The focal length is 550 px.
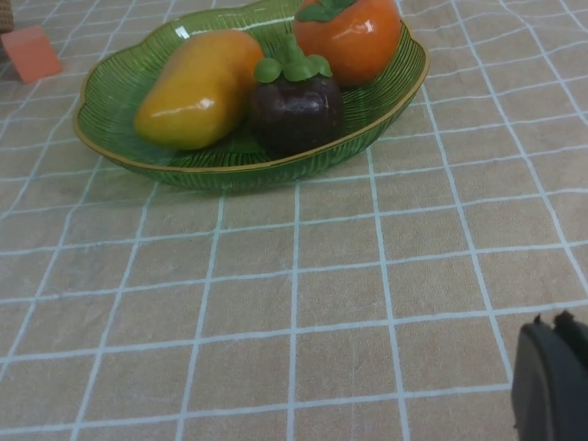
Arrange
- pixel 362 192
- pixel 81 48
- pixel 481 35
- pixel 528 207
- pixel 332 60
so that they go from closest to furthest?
pixel 528 207 → pixel 362 192 → pixel 332 60 → pixel 481 35 → pixel 81 48

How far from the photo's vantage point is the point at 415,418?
0.748ft

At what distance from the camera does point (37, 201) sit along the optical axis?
38.9cm

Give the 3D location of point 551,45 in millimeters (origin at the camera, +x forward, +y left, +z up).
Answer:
(430, -203, 139)

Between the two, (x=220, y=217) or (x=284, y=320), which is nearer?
(x=284, y=320)

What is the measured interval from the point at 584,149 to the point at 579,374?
28.7cm

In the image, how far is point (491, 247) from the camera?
0.947 feet

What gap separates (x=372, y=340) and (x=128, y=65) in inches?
12.31

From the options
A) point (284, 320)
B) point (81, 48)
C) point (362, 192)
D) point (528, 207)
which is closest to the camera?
point (284, 320)

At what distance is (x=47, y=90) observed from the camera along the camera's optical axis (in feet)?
1.696

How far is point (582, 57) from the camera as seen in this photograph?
0.409m

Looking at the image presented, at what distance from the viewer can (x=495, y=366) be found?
238 mm

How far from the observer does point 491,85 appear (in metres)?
0.403

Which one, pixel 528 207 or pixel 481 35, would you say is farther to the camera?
pixel 481 35

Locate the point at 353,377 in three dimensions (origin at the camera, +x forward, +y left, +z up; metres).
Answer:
(0.247, -0.027, -0.071)

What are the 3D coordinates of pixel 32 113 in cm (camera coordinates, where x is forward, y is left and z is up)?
(48.4, 21.7, 8.9)

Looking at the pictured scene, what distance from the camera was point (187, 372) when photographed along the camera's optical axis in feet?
0.874

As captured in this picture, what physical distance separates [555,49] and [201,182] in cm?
29.6

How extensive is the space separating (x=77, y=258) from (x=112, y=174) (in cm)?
8.0

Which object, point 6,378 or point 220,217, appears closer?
point 6,378

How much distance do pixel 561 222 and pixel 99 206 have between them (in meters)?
0.283

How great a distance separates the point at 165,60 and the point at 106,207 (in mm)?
162

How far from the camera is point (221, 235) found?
33.3 cm
